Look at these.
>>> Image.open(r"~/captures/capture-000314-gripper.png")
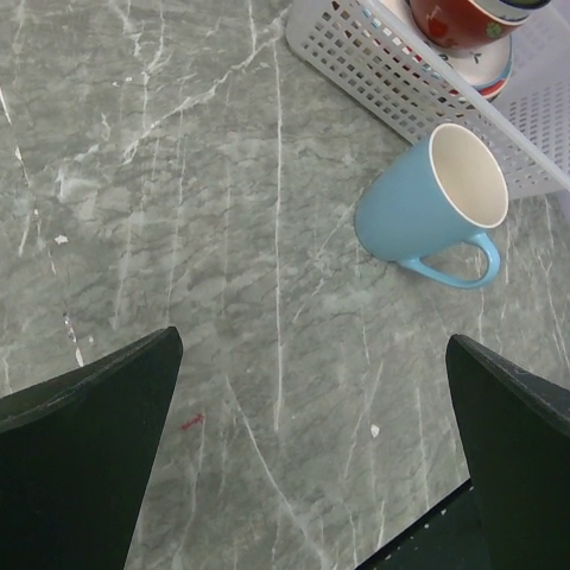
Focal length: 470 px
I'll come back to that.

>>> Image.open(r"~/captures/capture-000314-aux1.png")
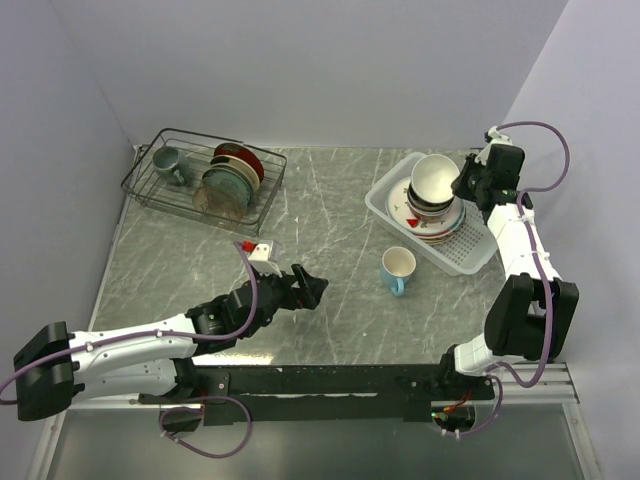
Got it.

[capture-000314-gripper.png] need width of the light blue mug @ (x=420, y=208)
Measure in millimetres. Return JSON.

{"result_mm": 95}

